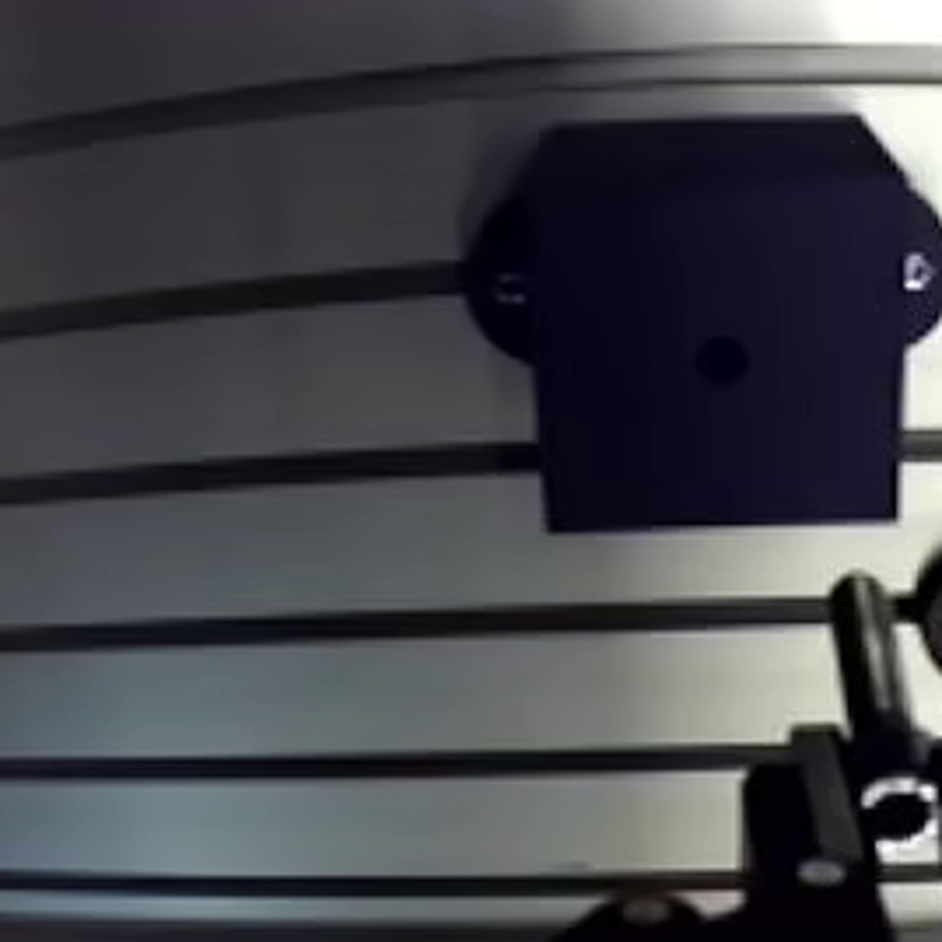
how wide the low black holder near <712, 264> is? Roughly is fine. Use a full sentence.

The low black holder near <712, 264> is roughly 4 inches across.

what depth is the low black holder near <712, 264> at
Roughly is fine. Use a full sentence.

From the viewpoint of this photo, the low black holder near <712, 264> is 10 inches away.

